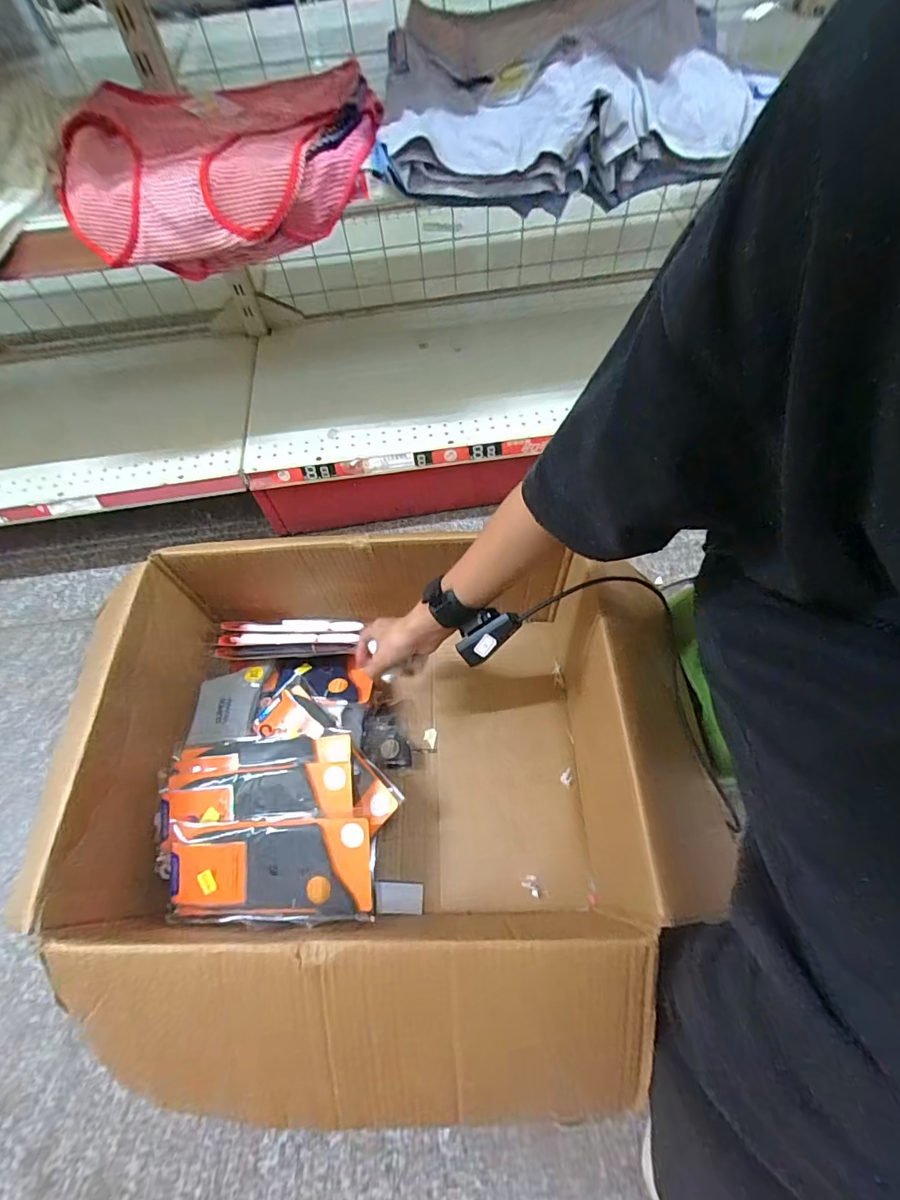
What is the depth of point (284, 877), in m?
0.545
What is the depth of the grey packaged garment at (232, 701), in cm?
68.6
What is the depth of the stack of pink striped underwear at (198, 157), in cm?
55.3
